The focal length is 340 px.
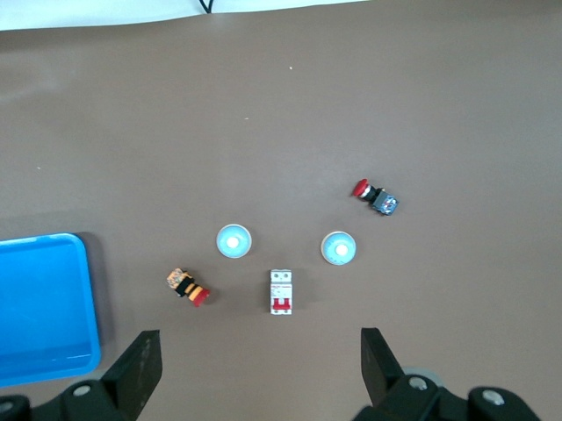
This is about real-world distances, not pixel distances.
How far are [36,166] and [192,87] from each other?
1.090ft

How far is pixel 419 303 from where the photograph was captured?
65.4 cm

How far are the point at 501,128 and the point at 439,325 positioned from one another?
0.40 m

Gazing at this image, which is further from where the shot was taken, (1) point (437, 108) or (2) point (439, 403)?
(1) point (437, 108)

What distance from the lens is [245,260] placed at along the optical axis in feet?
2.13

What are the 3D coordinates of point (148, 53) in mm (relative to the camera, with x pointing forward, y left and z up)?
(638, 254, 301)

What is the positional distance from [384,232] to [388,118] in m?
0.22

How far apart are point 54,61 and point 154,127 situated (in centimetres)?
22.6

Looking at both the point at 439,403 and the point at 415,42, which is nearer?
the point at 439,403

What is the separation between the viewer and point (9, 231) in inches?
25.15

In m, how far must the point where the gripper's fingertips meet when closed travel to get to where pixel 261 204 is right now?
0.49

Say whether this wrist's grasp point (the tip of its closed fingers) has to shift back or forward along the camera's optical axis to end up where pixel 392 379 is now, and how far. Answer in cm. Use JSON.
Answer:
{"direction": "back", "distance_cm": 5.2}

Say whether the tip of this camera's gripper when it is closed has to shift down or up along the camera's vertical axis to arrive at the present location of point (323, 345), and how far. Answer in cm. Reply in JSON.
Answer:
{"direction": "down", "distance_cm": 19.8}

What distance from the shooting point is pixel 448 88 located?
64.8 centimetres

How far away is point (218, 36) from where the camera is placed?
2.100 feet

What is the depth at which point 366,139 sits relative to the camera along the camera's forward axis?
0.65 metres

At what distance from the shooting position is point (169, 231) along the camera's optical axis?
2.114ft

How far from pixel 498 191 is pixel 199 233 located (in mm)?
581

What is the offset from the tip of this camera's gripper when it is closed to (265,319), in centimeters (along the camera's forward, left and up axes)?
(48.7, 2.3, -14.7)

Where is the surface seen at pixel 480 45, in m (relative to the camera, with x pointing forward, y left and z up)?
(0.647, -0.380, 0.321)

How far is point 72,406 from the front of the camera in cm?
9.7

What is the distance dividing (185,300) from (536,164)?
72.7cm

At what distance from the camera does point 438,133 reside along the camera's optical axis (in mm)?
649

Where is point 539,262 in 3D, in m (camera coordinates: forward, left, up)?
(0.656, -0.501, -0.099)
